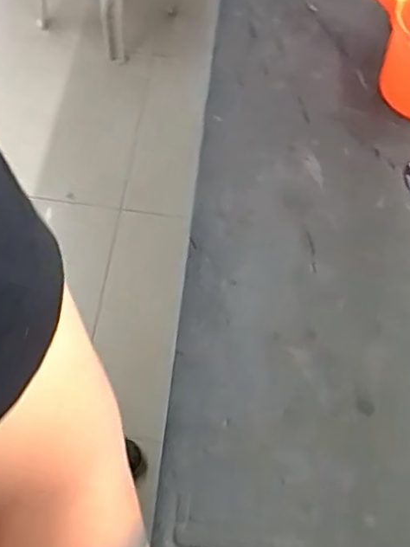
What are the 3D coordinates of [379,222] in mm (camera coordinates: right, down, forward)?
(222, -67, 802)

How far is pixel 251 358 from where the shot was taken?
69.8 centimetres

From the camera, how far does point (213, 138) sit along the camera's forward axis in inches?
33.02

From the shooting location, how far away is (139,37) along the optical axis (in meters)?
2.12

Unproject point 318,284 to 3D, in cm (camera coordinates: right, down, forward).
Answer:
(13.6, 1.2, 75.8)

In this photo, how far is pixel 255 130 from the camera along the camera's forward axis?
85.0cm

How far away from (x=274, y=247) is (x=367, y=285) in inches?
4.74

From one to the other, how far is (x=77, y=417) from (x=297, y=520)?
1.330 feet

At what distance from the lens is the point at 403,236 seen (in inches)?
31.09

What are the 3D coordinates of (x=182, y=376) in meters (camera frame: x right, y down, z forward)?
(-0.025, 0.112, 0.689)

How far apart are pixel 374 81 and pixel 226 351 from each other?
19.31 inches

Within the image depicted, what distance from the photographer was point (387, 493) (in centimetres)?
63.8

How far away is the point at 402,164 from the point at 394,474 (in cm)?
41.3

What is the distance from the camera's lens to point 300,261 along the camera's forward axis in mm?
775

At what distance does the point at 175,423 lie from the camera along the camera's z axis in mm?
665

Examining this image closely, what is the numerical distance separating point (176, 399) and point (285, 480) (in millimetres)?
139

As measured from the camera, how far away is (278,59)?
0.93 m

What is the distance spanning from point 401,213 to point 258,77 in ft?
0.98
